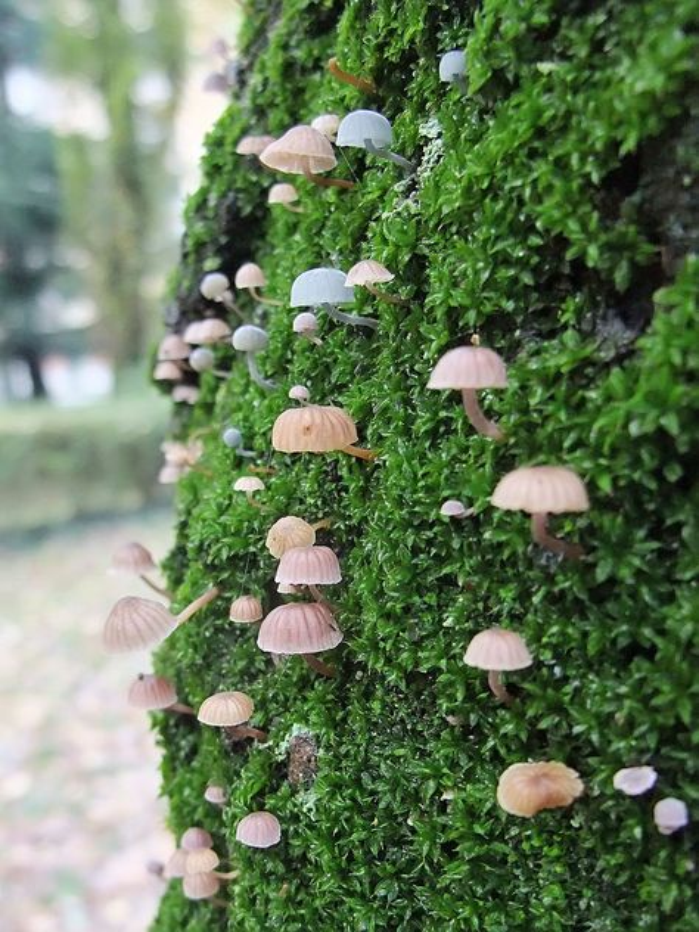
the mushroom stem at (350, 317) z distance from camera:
4in
